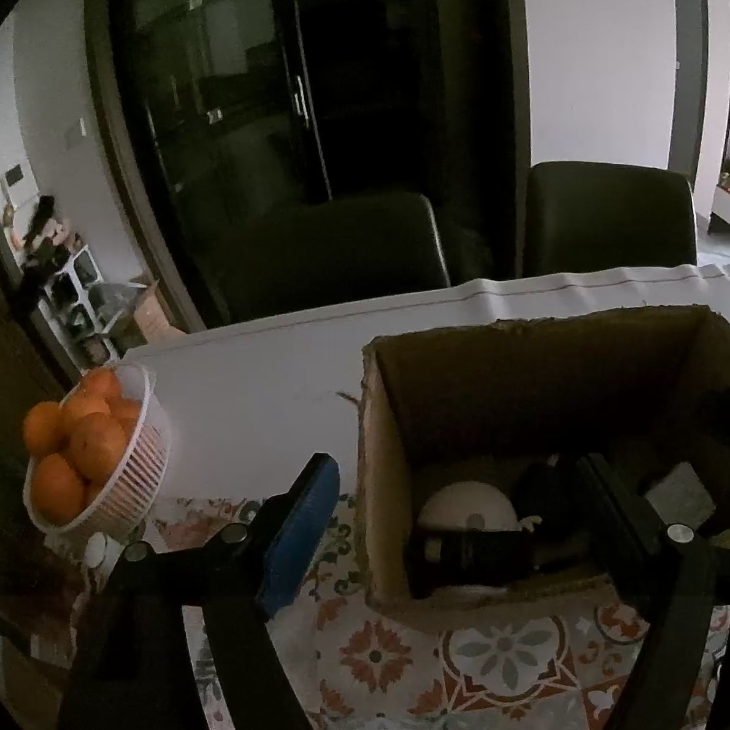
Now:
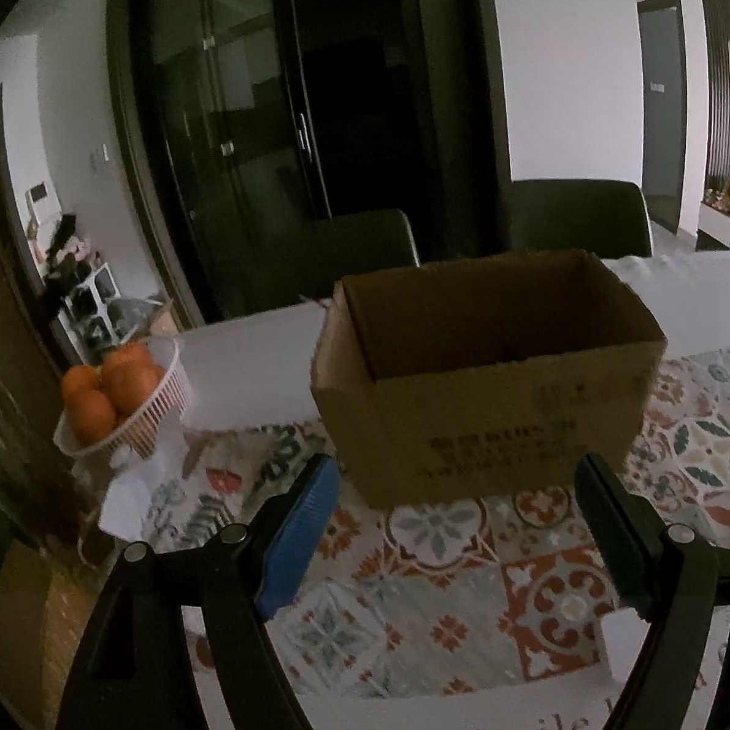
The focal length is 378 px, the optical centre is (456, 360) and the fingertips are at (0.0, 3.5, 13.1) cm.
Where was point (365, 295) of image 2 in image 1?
[408, 370]
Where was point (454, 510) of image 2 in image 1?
[526, 631]
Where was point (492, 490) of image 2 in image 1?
[571, 605]
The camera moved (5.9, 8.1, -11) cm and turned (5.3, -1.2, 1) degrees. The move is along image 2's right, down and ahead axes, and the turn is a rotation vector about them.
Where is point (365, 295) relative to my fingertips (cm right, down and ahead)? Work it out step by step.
Match in image 1: (408, 370)
Lens distortion: small
Without the rotation = (408, 370) rotated by (-5.3, 1.2, -1) degrees = (416, 406)
Shift in y = 406 - 295 = 111 px
Pixels from centre = 406 - 360 = 46 px
Depth = (focal length * move down - pixels from centre * move ahead) / shift = (378 * 8.1 - 46 * (-11)) / 111 = (3061.8 - (-506)) / 111 = 3567.8 / 111 = 32.1 cm
Right of the camera ≈ -8.0 cm
Down from the camera ≈ -5.6 cm
From the fingertips = (right, down, depth) - fingertips = (-8.0, -5.6, 32.1) - (0.0, 3.5, 13.1) = (-8.0, -9.1, 19.0) cm
Between the fingers? no
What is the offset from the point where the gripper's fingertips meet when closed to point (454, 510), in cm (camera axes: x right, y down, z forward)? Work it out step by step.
Match in image 1: (526, 631)
Lens distortion: too large to triangulate
Estimated depth ≈ 30.3 cm
Right of the camera ≈ -0.2 cm
Down from the camera ≈ 12.8 cm
From the fingertips = (right, down, depth) - fingertips = (-0.2, 12.8, 30.3) - (0.0, 3.5, 13.1) = (-0.2, 9.3, 17.2) cm
Between the fingers? no
